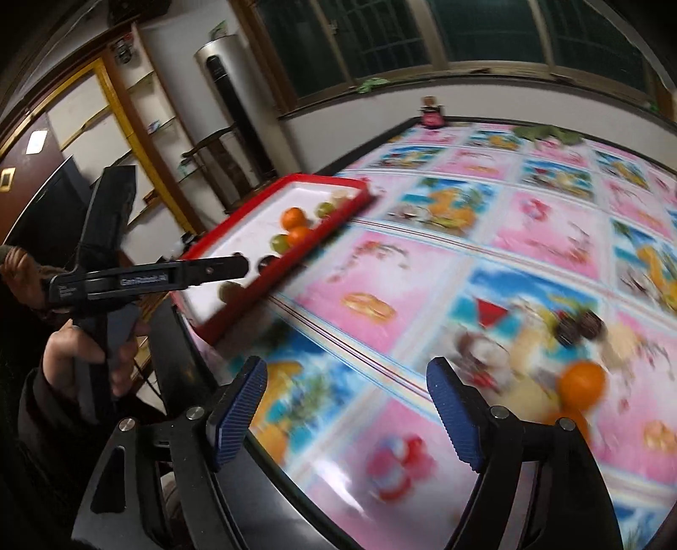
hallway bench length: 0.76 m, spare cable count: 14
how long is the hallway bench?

the hallway bench is 0.76 m long.

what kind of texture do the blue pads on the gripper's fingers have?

ridged, with fine lines

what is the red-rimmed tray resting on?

the table with the patterned cover

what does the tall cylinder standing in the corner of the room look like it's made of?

it looks like it's made of shiny silver metal or plastic.

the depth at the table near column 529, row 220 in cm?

23.3 centimeters.

